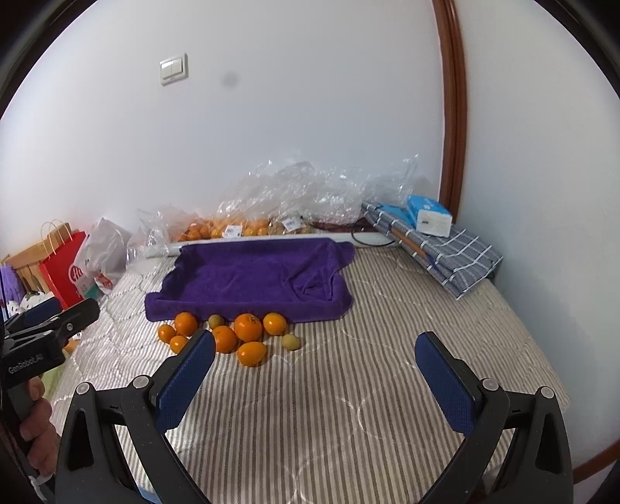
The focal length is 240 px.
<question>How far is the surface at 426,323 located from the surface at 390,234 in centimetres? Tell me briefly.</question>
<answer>Roughly 22.3 cm in a straight line.</answer>
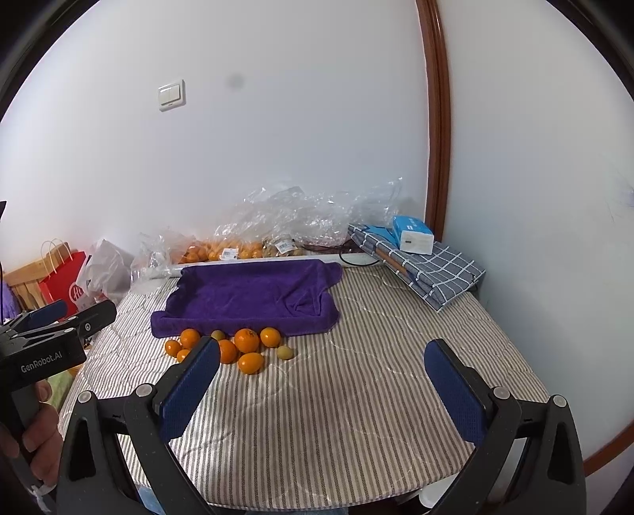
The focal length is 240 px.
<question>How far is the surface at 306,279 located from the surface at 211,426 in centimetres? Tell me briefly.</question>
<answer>Roughly 36.3 cm in a straight line.</answer>
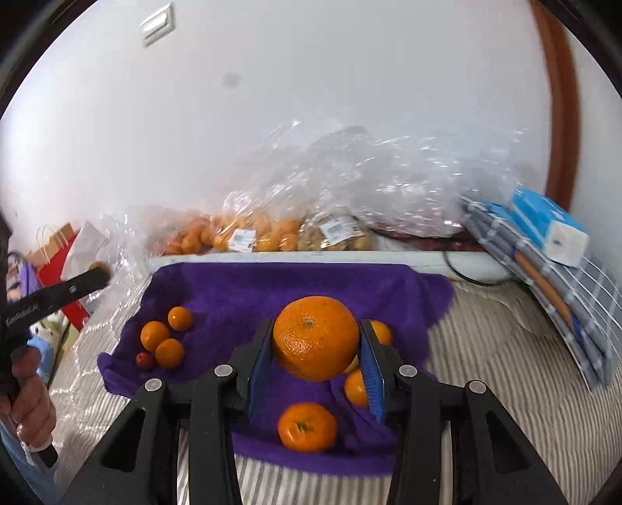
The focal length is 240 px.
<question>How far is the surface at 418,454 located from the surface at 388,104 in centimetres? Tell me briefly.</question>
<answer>Roughly 42.8 cm in a straight line.</answer>
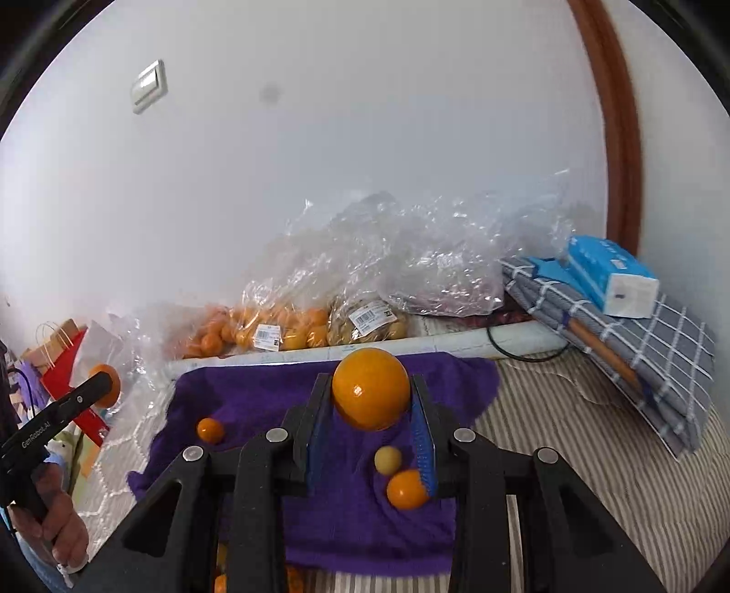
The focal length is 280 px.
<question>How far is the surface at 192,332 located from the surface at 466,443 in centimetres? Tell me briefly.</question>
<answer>Roughly 45.7 cm in a straight line.</answer>
